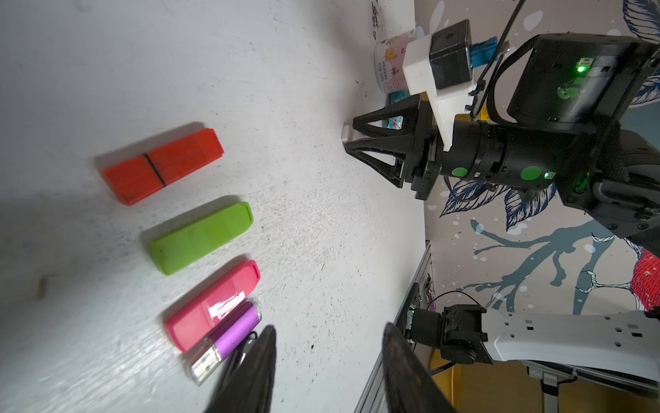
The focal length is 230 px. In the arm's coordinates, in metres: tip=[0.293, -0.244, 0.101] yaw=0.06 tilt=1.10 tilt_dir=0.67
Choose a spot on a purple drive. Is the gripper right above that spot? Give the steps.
Purple drive: at (237, 330)
Spot straight below the gripper: (217, 298)
Gap right in the picture ≈ 0.015 m
Gap up in the picture ≈ -0.024 m
Picture right, in the arm's axes = (cos(yaw), sin(yaw)) = (cos(0.06), sin(0.06)) = (0.998, 0.060)
Picture up, in the arm's axes = (-sin(yaw), cos(yaw)) = (-0.060, 0.998)
Move = gap right * picture right + gap up * picture up = 0.015 * (0.998, 0.060) + (-0.024) * (-0.060, 0.998) = (0.016, -0.023) m
New position = tip + move = (0.293, -0.244) + (0.016, -0.023) = (0.309, -0.267) m
Distance to move = sqrt(0.016^2 + (-0.023)^2) = 0.028 m
Lined up (within 0.02 m)? 0.028 >= 0.02, so no
